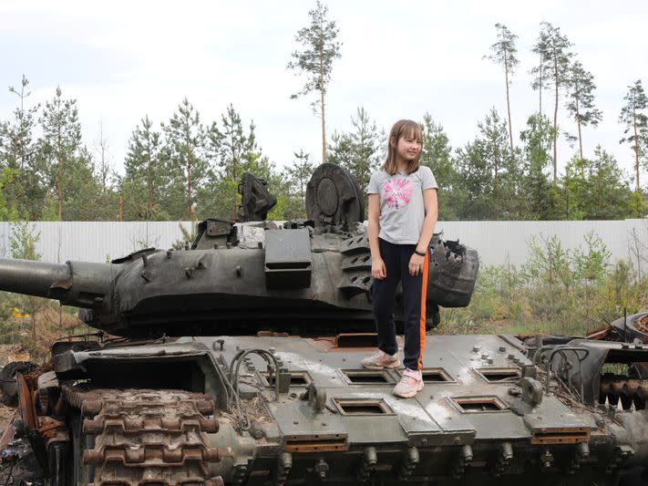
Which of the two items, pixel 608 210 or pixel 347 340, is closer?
pixel 347 340

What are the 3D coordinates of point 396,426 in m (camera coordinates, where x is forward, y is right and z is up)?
(6.20, 0.47, -1.19)

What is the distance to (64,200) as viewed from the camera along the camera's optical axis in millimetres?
37029

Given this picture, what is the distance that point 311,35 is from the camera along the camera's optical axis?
31.4m

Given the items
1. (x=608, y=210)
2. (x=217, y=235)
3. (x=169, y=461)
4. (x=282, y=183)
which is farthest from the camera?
(x=608, y=210)

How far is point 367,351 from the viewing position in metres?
7.54

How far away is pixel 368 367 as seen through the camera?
279 inches

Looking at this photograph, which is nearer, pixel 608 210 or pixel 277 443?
pixel 277 443

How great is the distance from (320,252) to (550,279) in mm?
13873

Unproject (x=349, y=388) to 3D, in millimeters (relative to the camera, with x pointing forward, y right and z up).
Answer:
(6700, 179, -1024)

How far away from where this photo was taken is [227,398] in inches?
249

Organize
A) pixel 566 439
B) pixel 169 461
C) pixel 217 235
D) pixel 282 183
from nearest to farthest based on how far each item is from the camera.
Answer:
pixel 169 461 < pixel 566 439 < pixel 217 235 < pixel 282 183

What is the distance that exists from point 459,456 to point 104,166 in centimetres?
3504

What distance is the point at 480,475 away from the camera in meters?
6.66

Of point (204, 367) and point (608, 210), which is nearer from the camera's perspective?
point (204, 367)

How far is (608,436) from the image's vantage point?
6.57 metres

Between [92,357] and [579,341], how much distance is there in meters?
3.70

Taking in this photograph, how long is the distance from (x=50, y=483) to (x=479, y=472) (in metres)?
3.94

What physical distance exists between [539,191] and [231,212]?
1564cm

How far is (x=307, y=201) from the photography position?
9.77m

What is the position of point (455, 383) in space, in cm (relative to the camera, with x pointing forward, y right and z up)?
(697, 96, -102)

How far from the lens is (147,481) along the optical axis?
17.3 feet

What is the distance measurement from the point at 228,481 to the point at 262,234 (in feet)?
11.4
